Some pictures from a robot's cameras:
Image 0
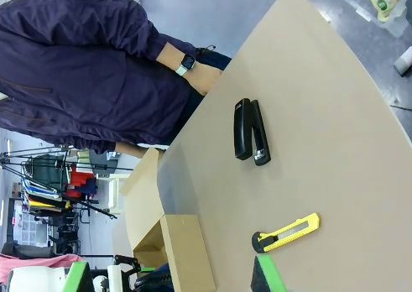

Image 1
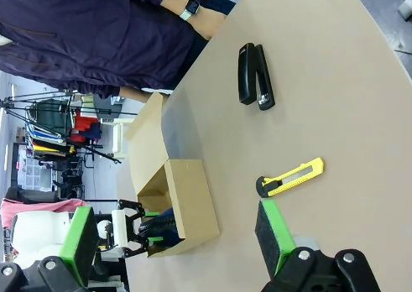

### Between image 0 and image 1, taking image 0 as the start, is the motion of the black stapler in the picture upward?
yes

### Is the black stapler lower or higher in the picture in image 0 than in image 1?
lower

